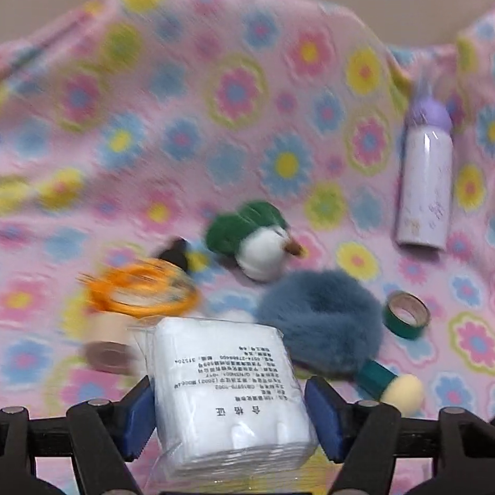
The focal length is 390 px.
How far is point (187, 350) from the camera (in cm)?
13.1
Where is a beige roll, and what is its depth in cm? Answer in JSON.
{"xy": [108, 352], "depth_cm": 26.4}
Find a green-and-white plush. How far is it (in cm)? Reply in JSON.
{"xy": [260, 244], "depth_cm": 34.5}
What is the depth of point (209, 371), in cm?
12.6
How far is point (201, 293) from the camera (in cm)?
36.2
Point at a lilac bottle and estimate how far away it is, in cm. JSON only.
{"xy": [426, 182], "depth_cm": 41.0}
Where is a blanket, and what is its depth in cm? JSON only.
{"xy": [22, 186], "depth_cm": 38.6}
